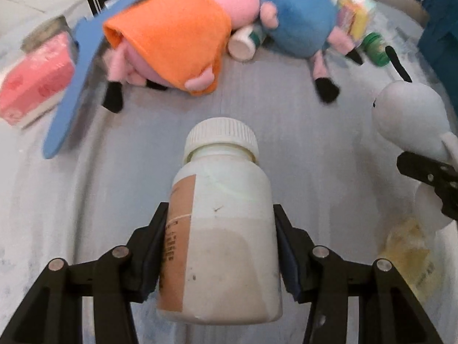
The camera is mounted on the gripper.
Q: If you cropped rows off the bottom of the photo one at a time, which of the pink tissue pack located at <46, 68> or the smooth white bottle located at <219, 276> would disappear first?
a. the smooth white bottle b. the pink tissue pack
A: a
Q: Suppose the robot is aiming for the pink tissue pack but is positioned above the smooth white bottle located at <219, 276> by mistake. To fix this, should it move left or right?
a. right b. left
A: b
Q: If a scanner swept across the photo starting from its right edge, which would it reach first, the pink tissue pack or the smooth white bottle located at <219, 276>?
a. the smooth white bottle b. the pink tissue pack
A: a
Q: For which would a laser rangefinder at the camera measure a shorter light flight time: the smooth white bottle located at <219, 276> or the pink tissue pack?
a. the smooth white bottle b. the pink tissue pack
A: a
